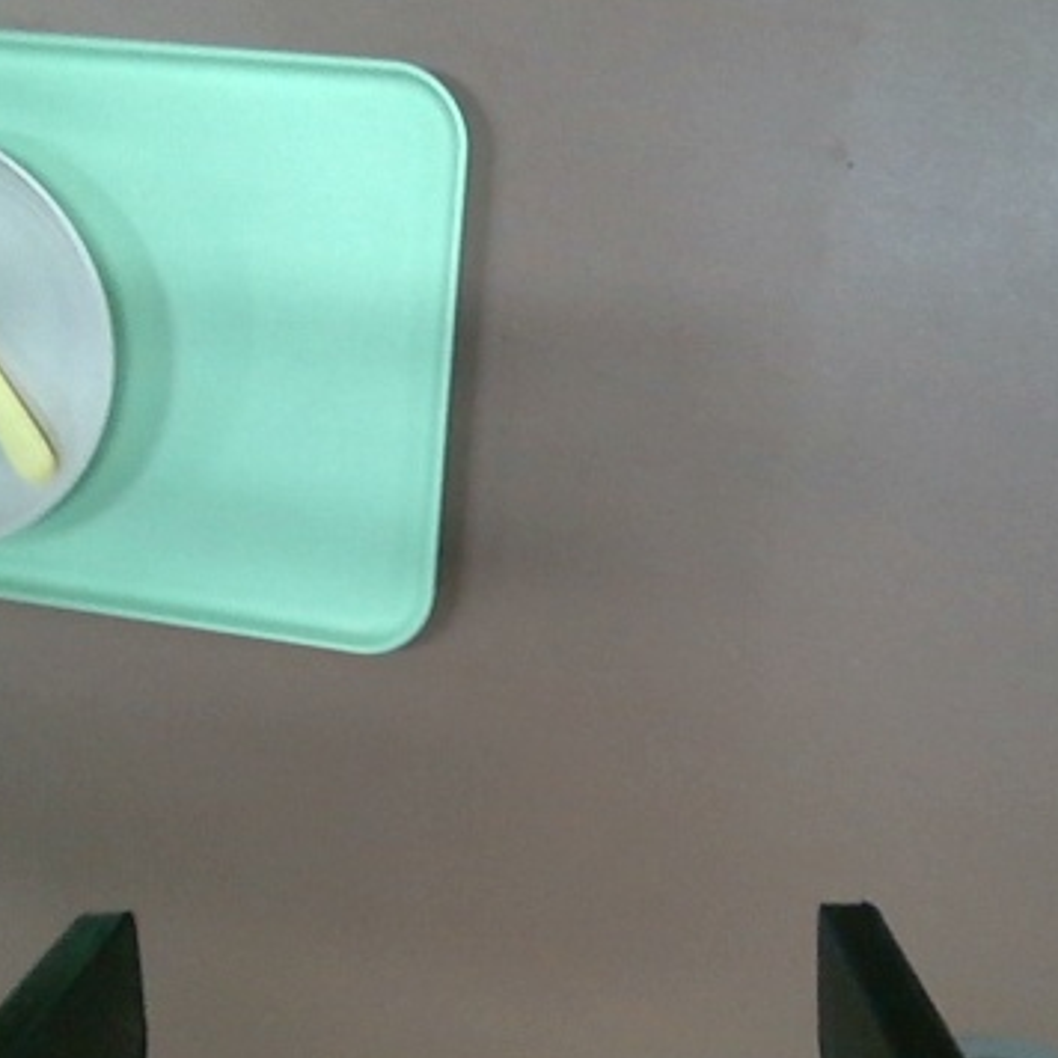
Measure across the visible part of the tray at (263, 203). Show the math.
Real span ≈ 27.1 cm
Edges: (41, 602), (86, 39)
Span in the image = √((86 − 41)² + (602 − 39)²) = 565 px
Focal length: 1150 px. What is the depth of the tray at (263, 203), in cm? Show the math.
Distance = focal length × real span ÷ span in the image = 1150 × 27.1 ÷ 565 = 55.2 cm
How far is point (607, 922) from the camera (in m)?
0.567
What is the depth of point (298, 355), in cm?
52.9
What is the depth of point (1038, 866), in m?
0.524
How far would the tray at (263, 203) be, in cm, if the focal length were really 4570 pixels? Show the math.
Distance = focal length × real span ÷ span in the image = 4570 × 27.1 ÷ 565 = 219.2 cm
